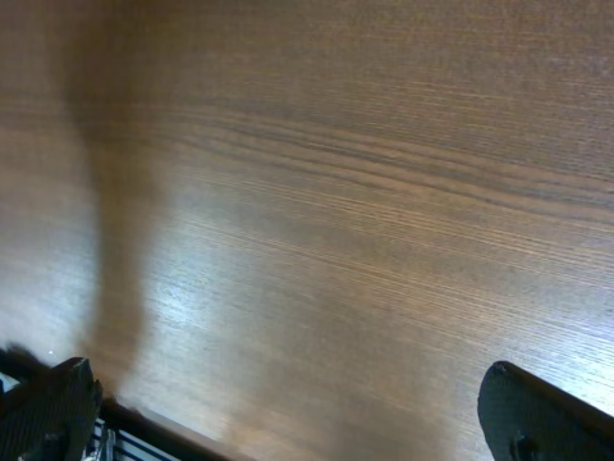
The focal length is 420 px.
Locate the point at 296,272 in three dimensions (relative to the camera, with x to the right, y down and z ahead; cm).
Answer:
(-1.0, 3.6, 35.7)

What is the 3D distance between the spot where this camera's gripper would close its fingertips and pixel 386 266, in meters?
0.24

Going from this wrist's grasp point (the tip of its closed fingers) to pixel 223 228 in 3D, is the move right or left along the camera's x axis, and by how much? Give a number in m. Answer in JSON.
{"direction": "left", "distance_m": 0.072}

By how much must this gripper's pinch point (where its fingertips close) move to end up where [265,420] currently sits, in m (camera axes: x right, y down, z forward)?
(-0.036, 0.151, 0.308)

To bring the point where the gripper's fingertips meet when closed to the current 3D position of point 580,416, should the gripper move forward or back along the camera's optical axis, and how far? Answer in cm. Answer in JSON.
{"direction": "back", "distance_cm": 2.6}

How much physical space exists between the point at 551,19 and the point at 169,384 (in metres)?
0.46

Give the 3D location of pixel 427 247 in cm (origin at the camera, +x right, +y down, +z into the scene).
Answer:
(8.9, 1.3, 31.1)

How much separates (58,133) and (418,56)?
0.37 m

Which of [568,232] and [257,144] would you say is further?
[257,144]

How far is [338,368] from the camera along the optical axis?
0.36 metres

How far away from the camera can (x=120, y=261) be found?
0.43 meters

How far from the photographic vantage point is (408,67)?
291 mm

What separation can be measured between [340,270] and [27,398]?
0.28 meters

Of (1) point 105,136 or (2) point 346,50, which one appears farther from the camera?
(1) point 105,136

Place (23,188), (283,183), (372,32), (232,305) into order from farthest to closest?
(23,188)
(232,305)
(283,183)
(372,32)

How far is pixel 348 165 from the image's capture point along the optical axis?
1.054ft

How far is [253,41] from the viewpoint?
0.33 metres

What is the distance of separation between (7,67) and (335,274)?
0.43 m

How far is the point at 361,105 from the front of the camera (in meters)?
0.31

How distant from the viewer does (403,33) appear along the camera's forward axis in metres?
0.29

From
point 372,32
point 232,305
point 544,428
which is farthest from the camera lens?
point 232,305

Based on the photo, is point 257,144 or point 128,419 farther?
point 128,419

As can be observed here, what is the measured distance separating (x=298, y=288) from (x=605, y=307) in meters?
0.22

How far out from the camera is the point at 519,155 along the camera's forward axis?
0.28 meters

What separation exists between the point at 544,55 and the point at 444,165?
87mm

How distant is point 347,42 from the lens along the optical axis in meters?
0.30

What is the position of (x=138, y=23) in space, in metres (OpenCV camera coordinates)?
(-0.153, -0.187, 0.367)
